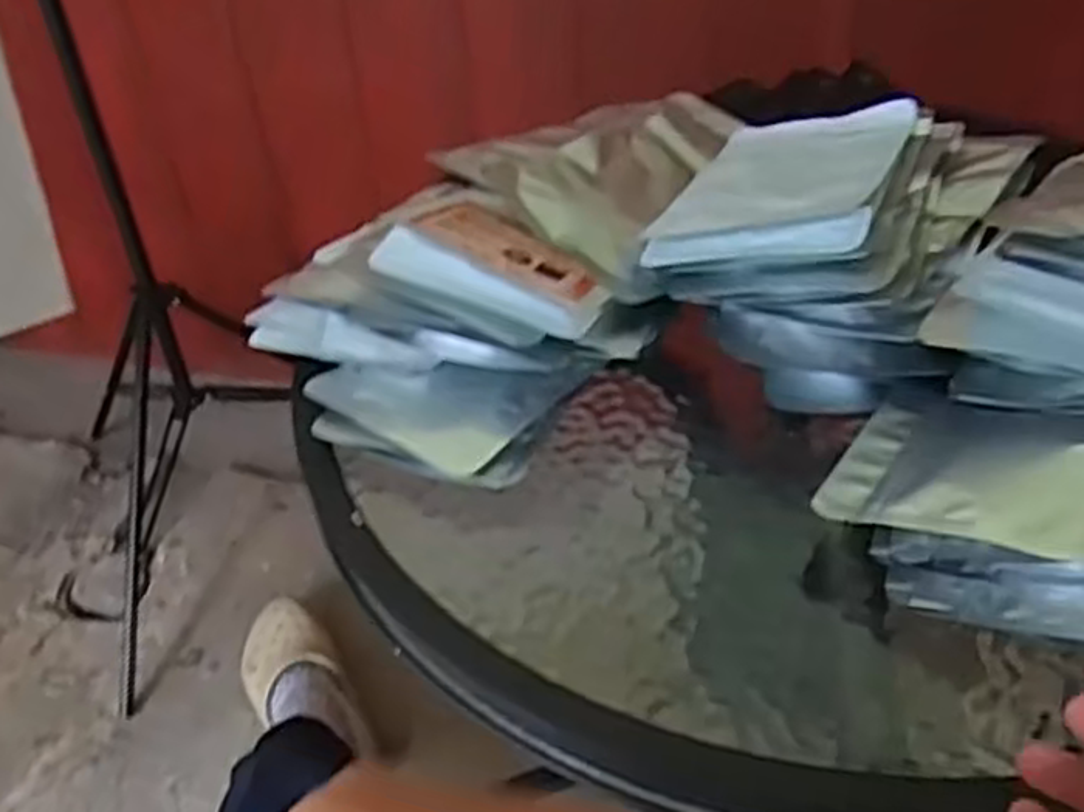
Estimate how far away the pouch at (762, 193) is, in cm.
61.9
